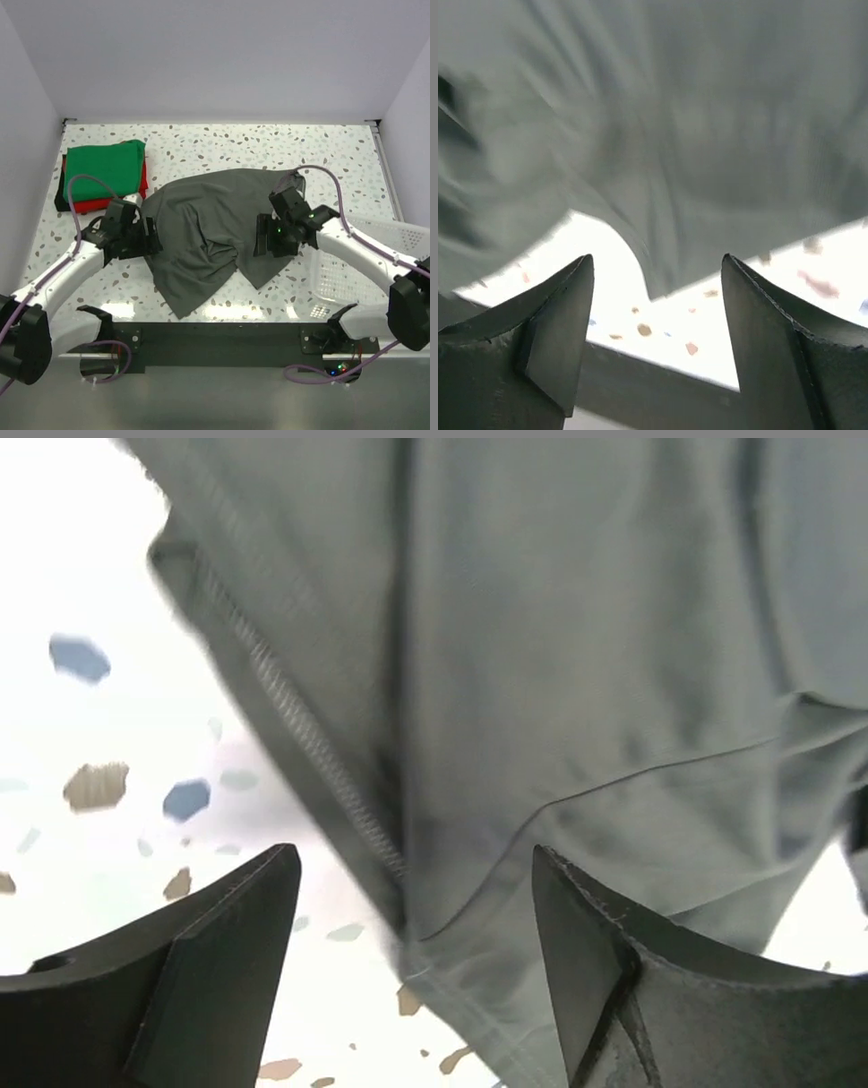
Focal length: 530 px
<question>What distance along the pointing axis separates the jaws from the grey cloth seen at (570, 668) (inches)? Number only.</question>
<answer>3.1</answer>
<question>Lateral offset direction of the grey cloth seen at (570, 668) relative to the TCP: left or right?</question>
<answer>right</answer>
